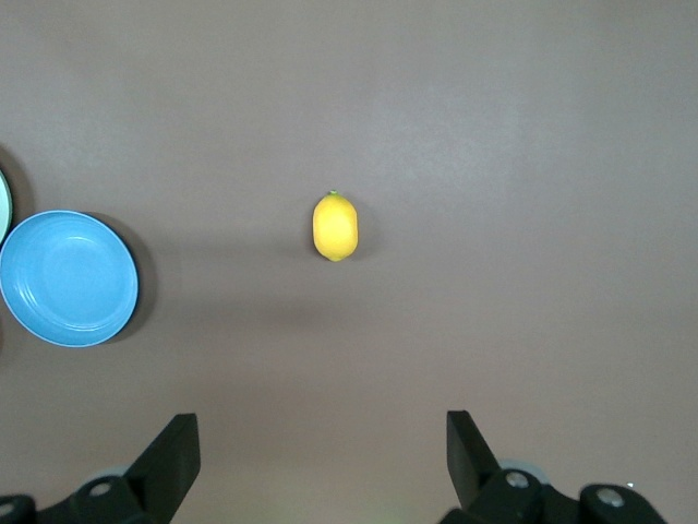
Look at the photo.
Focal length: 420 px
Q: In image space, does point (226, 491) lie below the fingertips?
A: yes
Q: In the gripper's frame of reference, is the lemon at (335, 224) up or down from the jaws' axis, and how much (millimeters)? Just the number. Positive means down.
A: -66
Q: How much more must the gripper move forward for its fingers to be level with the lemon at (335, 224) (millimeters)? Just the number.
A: 388
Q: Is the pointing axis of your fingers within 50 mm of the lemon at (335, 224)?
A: no
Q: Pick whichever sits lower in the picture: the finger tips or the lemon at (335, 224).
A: the finger tips
